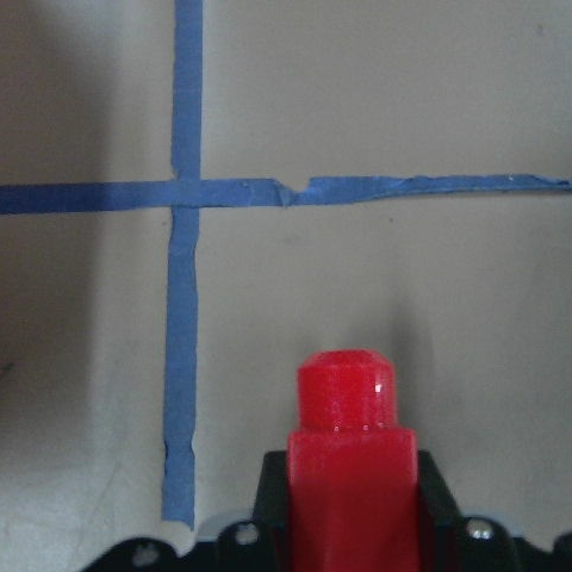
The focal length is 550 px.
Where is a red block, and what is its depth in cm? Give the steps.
Pixel: (353, 461)
Edge pixels: (288, 462), (416, 460)
Span in the image = sqrt((416 - 288)**2 + (462 - 460)**2) = 128 px
Real span ~ 3.1 cm
Depth = focal length * real span / span in the image = 550 * 3.1 / 128 = 13.3 cm
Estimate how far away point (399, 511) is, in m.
0.13
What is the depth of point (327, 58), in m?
0.20
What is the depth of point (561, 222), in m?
0.19
